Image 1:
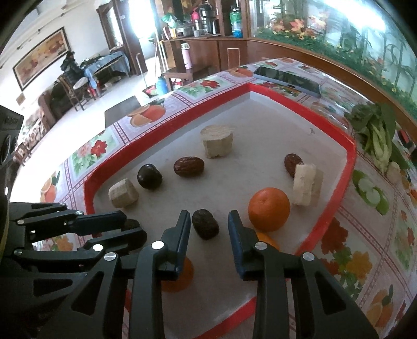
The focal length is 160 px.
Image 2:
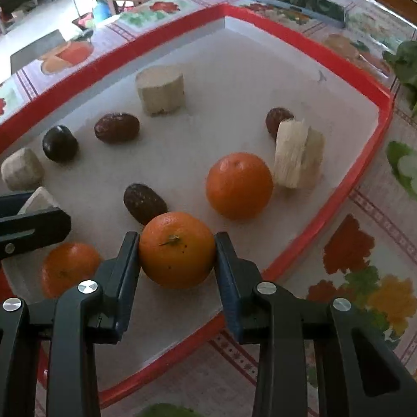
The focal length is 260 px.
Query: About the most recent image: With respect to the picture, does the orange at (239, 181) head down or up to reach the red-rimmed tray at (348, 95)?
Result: up
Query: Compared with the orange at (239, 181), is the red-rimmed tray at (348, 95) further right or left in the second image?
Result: right
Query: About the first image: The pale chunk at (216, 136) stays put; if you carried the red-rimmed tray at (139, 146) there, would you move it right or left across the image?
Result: right
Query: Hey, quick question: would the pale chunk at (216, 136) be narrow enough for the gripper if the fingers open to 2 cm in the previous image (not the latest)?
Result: nope
